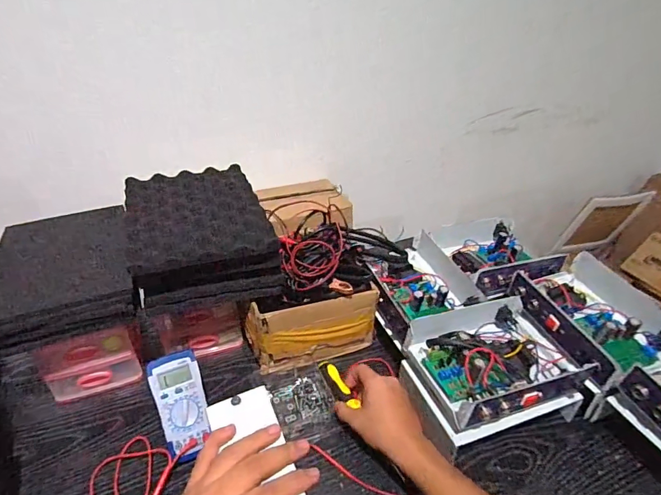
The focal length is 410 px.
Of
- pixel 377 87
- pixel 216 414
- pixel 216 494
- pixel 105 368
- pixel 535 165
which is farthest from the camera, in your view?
pixel 535 165

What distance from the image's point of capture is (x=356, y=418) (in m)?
0.551

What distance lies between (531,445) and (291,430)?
337 millimetres

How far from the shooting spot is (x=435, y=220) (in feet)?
7.399

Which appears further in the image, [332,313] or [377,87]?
[377,87]

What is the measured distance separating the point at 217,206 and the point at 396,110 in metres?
1.269

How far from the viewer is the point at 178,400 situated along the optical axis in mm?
559

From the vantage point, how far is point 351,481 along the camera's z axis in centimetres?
54.3

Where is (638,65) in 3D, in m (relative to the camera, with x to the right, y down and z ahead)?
(1.067, -0.634, 1.508)

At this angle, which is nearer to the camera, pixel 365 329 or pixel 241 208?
pixel 241 208

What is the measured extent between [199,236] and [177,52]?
0.648 metres

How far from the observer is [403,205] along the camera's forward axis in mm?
2152

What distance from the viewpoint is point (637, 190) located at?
1.842 metres

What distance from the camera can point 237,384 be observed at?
65.6cm

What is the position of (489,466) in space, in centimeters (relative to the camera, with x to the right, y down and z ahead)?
(21.1, 29.1, 56.6)

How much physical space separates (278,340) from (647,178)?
1.843 m

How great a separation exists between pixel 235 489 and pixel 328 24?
1.412 m

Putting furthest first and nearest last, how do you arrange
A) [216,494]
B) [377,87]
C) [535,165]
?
[535,165]
[377,87]
[216,494]

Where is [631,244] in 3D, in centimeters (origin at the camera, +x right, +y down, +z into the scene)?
(131.9, -1.5, 190.7)

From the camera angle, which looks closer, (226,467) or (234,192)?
(226,467)

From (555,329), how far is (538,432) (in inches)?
6.00

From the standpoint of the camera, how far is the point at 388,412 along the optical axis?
0.540 metres

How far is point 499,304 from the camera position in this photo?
0.669 meters
